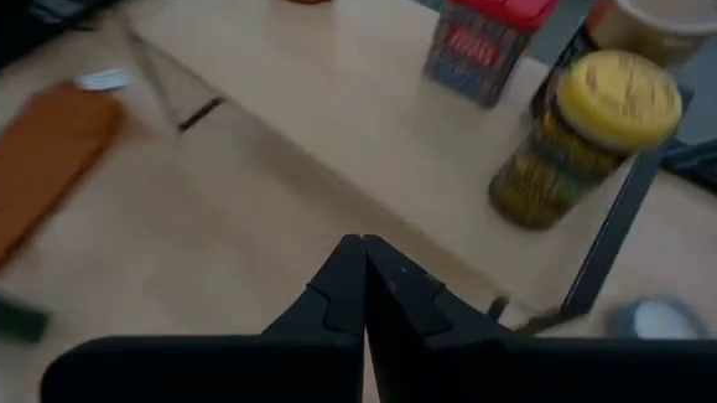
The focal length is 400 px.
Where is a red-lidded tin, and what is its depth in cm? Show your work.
Position in the image: (500, 1)
Edge pixels: (442, 5), (524, 49)
Size in the image = √((524 - 442)² + (49 - 5)²) = 93 px
Actual size ≈ 6.2 cm
Distance from the camera = focal length · actual size / size in the image = 400 · 6.2 / 93 = 26.7 cm
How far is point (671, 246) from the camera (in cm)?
41.3
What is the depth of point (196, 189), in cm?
44.2
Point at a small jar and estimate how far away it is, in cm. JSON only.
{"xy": [611, 117], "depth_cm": 17.2}
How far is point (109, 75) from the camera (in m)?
0.53
